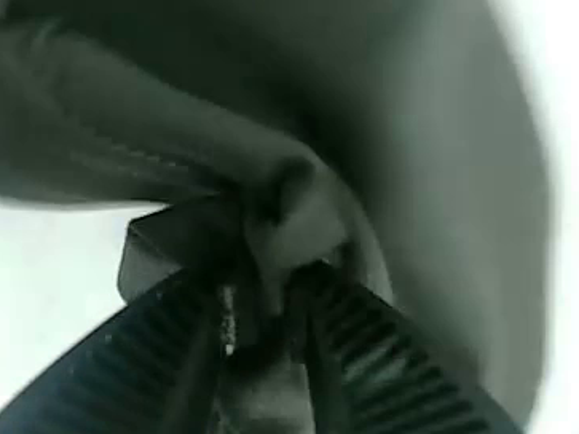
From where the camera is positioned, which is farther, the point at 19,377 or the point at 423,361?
the point at 19,377

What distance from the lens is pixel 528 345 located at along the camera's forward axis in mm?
195

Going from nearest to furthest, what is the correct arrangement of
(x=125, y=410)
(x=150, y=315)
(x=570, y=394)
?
(x=125, y=410)
(x=150, y=315)
(x=570, y=394)

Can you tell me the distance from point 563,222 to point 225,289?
106 millimetres

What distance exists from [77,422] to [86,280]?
85 millimetres

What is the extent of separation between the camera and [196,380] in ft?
0.341

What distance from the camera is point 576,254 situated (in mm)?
192

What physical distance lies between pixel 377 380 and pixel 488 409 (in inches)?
0.59

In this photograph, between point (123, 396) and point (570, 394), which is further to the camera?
point (570, 394)

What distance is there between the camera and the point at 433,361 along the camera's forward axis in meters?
0.102

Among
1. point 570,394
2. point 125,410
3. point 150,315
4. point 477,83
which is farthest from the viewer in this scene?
point 570,394

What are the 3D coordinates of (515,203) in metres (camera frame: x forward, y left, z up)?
(0.179, -0.057, 0.003)

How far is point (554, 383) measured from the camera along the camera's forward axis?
20.2cm

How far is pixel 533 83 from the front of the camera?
0.175 metres

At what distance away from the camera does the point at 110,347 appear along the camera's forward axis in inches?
4.15

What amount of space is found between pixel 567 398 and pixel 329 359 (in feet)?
0.412

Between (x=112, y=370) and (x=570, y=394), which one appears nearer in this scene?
(x=112, y=370)

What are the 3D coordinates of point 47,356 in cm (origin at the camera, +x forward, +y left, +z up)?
(17.6, 5.8, -3.3)

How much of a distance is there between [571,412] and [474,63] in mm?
106

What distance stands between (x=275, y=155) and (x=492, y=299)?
0.244 feet

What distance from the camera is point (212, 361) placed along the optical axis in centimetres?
11.5

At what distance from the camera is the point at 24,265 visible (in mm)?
169

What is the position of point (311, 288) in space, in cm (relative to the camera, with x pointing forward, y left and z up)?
(12.7, -0.4, -1.2)
